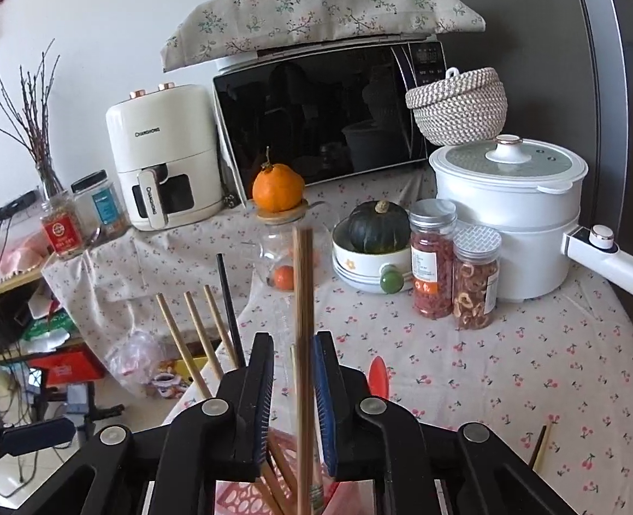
Report the depth value at the surface at <327, 514>. Reply in plain English.
From the lens, the surface at <327, 514> is about 0.154 m away.

The surface at <158, 442> or the surface at <554, 90>: which one is nearer the camera? Reply in plain English.
Of the surface at <158, 442> and the surface at <554, 90>, the shallower in depth is the surface at <158, 442>.

Could you estimate how far the surface at <47, 299> is from the camera? Reply in plain English.
The surface at <47, 299> lies at roughly 0.722 m from the camera.

How far into the scene is the surface at <55, 376>, counting from the camera? Reply in plain English.
Seen from the camera, the surface at <55, 376> lies at a depth of 0.792 m.

From the camera, how far is the surface at <332, 74>? Reply in plain English.
From the viewpoint of this photo, the surface at <332, 74> is 0.536 m away.

